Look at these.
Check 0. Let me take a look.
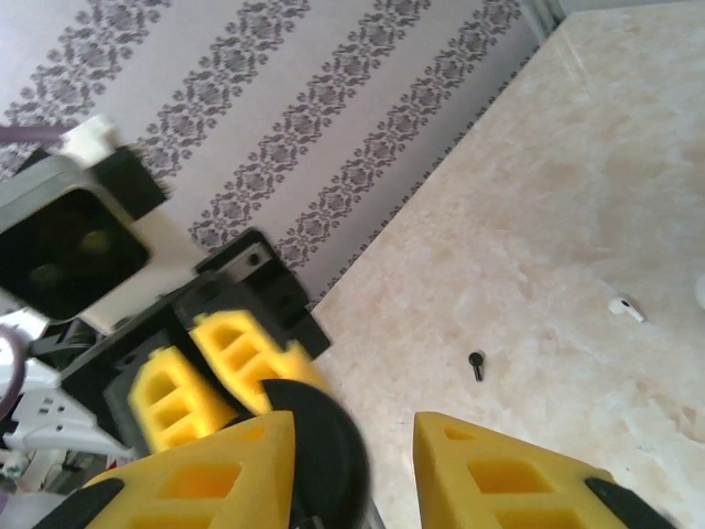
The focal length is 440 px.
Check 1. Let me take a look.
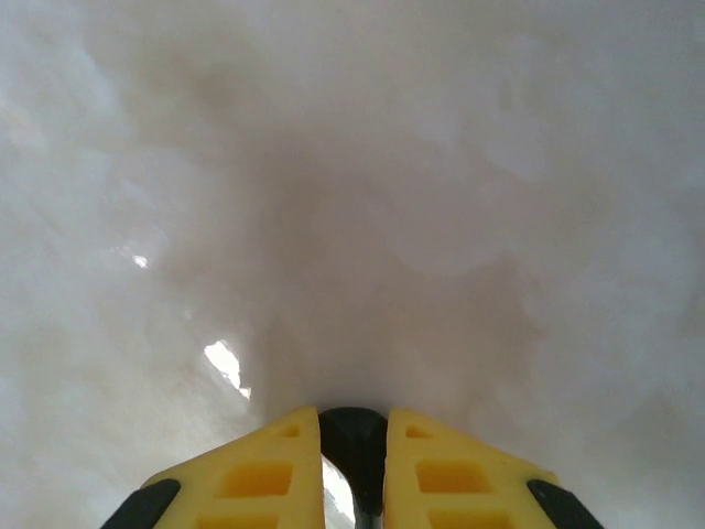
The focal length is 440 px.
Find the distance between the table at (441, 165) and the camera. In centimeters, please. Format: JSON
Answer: {"answer_cm": 8.4}
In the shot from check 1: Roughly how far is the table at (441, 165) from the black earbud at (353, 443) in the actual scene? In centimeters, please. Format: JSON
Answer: {"answer_cm": 5.8}
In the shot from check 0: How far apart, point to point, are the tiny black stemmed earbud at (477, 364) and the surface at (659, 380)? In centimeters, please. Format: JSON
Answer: {"answer_cm": 16.9}
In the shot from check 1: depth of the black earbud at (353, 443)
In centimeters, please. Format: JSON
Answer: {"answer_cm": 8.8}
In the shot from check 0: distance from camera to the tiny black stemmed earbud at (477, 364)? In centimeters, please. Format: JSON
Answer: {"answer_cm": 47.5}
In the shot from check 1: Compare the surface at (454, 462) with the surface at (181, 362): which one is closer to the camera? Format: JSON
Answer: {"answer": "surface at (454, 462)"}
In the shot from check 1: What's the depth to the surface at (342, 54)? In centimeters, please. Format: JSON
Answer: {"answer_cm": 8.1}
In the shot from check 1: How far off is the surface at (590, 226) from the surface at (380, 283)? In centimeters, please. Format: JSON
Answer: {"answer_cm": 4.4}
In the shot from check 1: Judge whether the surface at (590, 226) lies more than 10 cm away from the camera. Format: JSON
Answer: {"answer": false}
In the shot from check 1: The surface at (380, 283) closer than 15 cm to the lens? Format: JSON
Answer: {"answer": true}
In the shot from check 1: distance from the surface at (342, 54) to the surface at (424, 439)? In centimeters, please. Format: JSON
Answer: {"answer_cm": 7.2}
